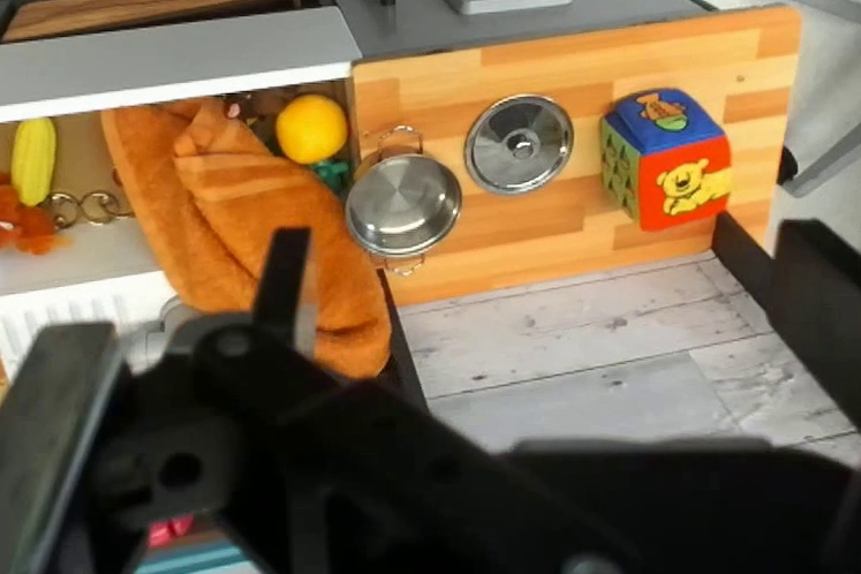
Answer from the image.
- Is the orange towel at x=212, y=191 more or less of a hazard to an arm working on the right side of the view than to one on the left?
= less
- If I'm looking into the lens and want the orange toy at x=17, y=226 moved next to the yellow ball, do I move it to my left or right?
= left
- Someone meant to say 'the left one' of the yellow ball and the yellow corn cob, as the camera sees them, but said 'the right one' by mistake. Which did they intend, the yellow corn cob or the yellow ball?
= the yellow corn cob
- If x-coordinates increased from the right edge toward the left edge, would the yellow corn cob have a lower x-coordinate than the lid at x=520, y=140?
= no
